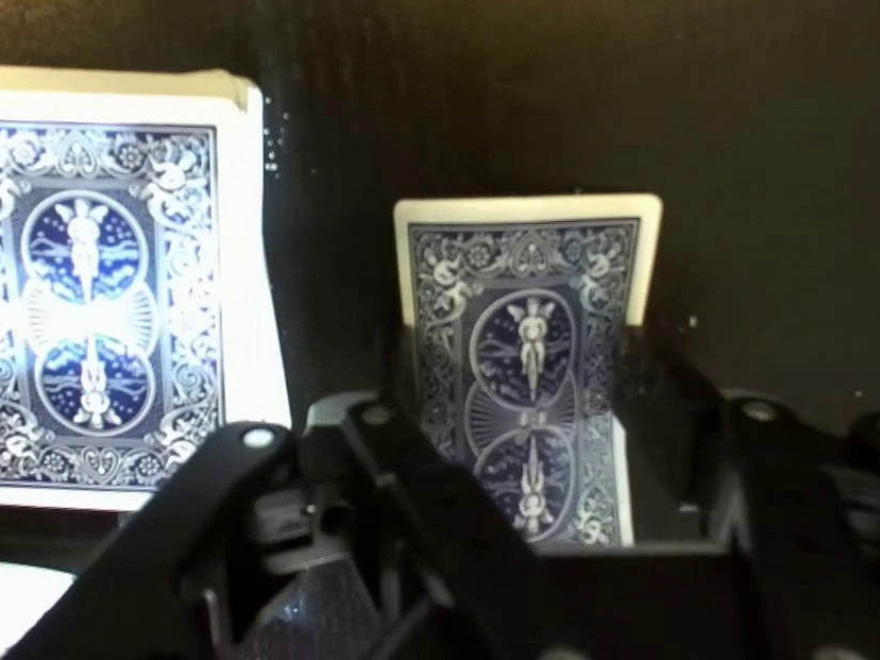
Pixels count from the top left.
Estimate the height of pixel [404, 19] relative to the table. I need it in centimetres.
around 0.0 cm
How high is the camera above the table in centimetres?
around 16.3 cm
